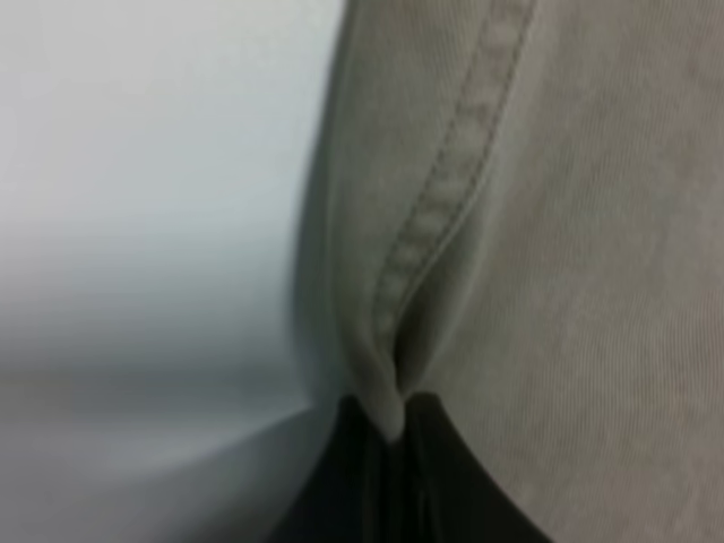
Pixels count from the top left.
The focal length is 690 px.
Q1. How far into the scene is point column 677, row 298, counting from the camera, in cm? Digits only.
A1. 12

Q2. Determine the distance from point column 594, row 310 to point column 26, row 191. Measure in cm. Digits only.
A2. 9

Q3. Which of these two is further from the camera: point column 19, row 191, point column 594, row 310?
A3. point column 594, row 310

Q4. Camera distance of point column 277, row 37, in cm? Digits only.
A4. 9

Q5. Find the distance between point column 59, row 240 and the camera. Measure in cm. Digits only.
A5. 10

